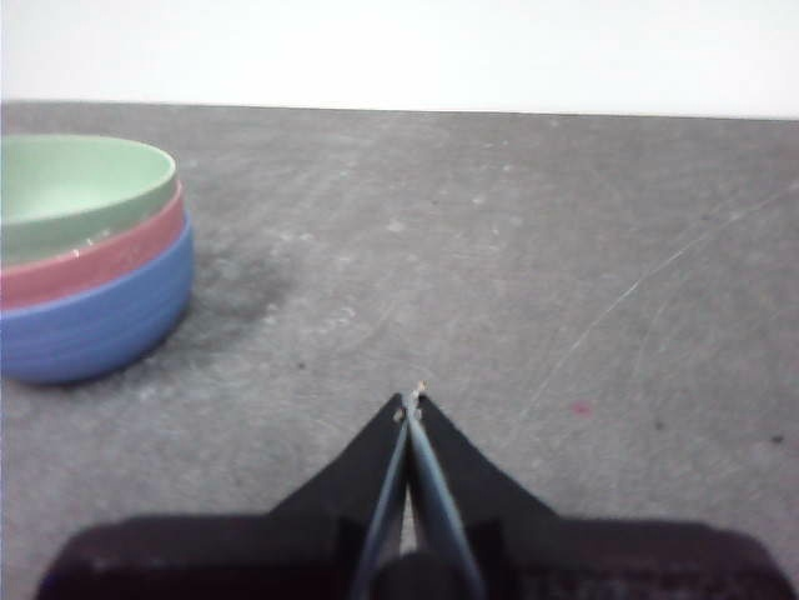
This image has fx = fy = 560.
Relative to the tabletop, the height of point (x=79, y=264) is 4 in.
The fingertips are 5 in off the tabletop.
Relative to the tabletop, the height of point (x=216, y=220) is 0 in.
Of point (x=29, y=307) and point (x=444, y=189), point (x=29, y=307) is higher.
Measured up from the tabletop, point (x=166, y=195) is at 4 in.
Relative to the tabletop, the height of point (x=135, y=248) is 3 in.
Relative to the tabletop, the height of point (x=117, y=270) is 3 in.
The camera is 9 in above the tabletop.
